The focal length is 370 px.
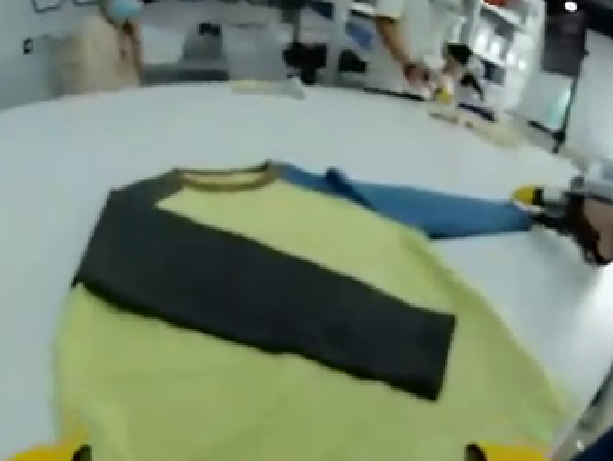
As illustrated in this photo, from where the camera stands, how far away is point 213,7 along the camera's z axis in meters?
2.360

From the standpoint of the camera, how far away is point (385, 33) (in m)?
1.377

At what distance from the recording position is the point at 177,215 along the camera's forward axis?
1.177 feet

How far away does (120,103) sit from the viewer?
0.789m

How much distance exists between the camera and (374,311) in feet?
0.938

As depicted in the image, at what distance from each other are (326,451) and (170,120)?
2.181ft

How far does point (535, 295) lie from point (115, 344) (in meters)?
0.423

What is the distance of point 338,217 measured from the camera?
41.4 cm

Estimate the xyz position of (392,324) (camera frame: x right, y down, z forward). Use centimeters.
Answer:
(6.7, 7.1, 27.4)

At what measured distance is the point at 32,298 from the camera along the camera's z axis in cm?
23.2

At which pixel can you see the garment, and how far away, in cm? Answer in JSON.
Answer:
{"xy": [265, 392], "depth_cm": 20.7}

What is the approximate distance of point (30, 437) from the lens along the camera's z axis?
0.142 metres

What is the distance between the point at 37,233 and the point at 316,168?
38.0 centimetres

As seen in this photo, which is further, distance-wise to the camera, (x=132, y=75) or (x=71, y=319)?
(x=132, y=75)

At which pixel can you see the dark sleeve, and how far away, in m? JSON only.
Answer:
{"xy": [257, 298], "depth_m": 0.274}

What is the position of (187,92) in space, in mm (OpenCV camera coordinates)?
(-316, -391, 940)

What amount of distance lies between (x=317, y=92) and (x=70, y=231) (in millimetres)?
1007

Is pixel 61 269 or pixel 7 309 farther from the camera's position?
pixel 61 269

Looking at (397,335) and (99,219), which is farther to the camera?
(99,219)
